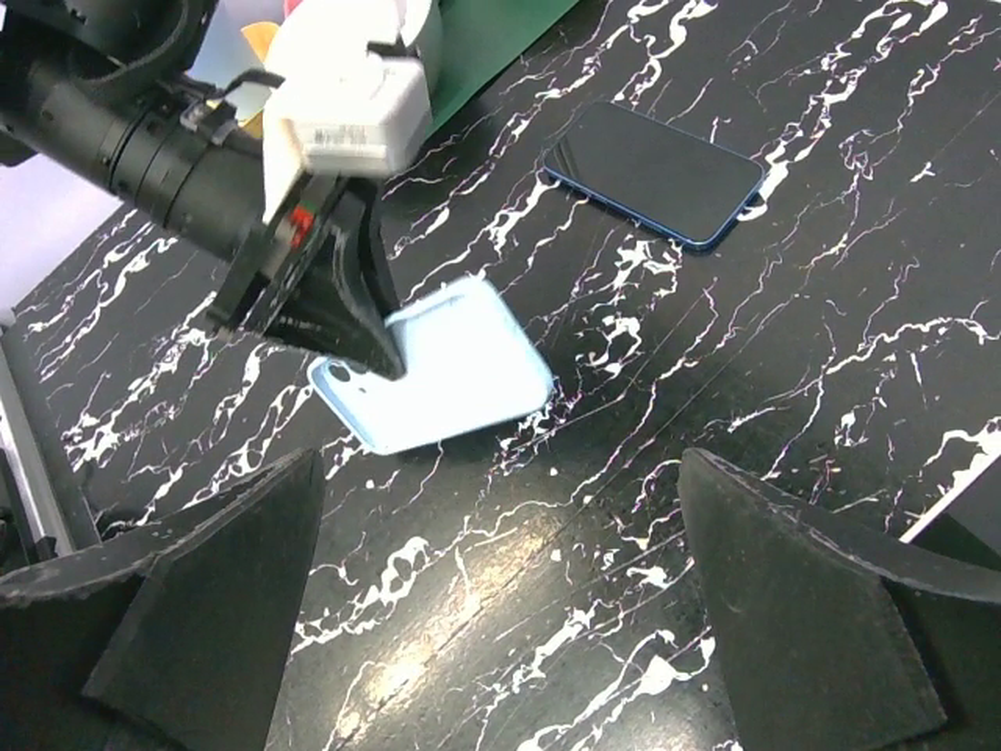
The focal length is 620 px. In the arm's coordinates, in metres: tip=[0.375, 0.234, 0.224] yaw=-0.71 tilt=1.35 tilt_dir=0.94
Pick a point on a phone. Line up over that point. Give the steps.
Phone: pixel (679, 183)
Going straight down, the gripper lands at: (631, 586)
Gap right in the picture ~ 0.059 m
Gap up in the picture ~ 0.252 m
Picture right, in the arm's axes = (cos(yaw), sin(yaw)) = (cos(-0.71), sin(-0.71)) = (0.758, -0.652)
Picture up, in the arm's axes = (-sin(yaw), cos(yaw)) = (0.652, 0.758)
Move = gap right * picture right + gap up * picture up = 0.059 * (0.758, -0.652) + 0.252 * (0.652, 0.758) = (0.209, 0.153) m
Goal = tip + move = (0.375, 0.234) + (0.209, 0.153) = (0.584, 0.387) m
Length of the move = sqrt(0.209**2 + 0.153**2) = 0.259 m
Lined up already (within 0.02 m)? 0.259 >= 0.02, so no
